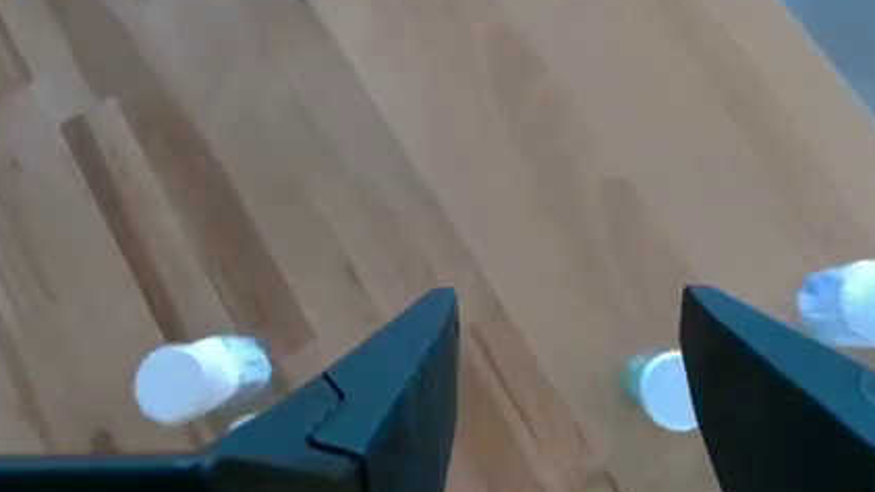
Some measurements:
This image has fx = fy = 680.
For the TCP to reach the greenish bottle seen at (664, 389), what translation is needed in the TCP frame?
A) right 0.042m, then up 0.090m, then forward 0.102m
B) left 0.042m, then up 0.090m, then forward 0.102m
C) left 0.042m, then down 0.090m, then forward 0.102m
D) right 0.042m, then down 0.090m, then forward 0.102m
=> D
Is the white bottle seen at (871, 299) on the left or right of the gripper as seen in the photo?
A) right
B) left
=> A
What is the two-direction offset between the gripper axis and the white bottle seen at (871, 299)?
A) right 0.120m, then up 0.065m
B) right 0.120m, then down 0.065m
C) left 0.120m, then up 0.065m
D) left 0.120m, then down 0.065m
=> B
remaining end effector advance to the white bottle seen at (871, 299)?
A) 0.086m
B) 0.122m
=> B
